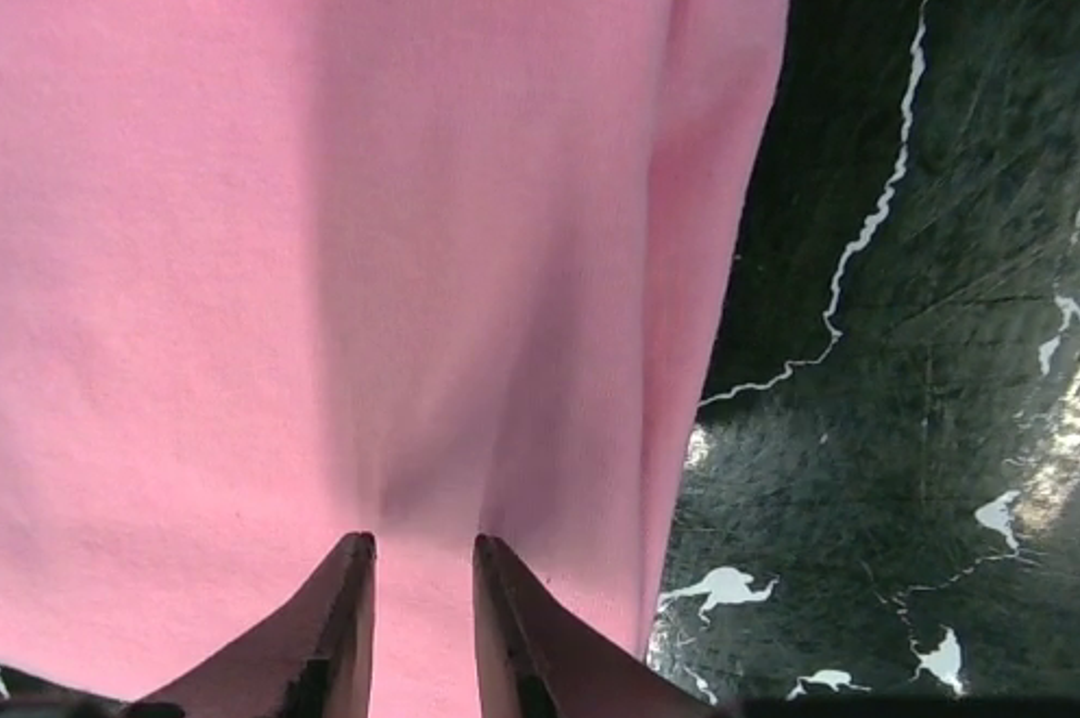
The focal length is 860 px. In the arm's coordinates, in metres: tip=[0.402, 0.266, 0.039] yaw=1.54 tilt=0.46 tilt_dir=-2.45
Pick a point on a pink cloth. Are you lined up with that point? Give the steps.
Pink cloth: pixel (177, 246)
Where the gripper would land: (435, 527)
Gap right in the picture ≈ -0.042 m
Gap up in the picture ≈ 0.051 m
Picture right, in the arm's axes = (cos(yaw), sin(yaw)) = (cos(1.54), sin(1.54)) = (0.031, 1.000)
Picture up, in the arm's axes = (-sin(yaw), cos(yaw)) = (-1.000, 0.031)
Move = gap right × picture right + gap up × picture up = -0.042 × (0.031, 1.000) + 0.051 × (-1.000, 0.031) = (-0.052, -0.040) m
New position = tip + move = (0.402, 0.266) + (-0.052, -0.040) = (0.350, 0.226) m
Distance to move = √((-0.052)² + (-0.040)²) = 0.066 m
Lined up (within 0.02 m)? 0.066 ≥ 0.02, so no
